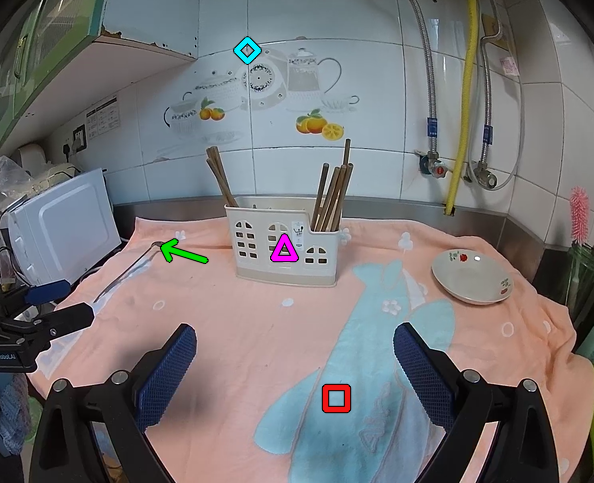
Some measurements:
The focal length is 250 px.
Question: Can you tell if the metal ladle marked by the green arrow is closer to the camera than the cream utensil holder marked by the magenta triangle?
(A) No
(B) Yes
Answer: A

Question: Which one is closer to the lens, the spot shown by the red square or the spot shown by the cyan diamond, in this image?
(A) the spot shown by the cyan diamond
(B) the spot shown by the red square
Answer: B

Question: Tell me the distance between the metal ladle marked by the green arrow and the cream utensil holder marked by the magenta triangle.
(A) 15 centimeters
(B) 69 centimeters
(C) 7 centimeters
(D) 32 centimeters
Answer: D

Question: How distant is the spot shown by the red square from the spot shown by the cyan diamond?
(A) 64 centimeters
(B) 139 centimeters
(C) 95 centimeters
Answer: A

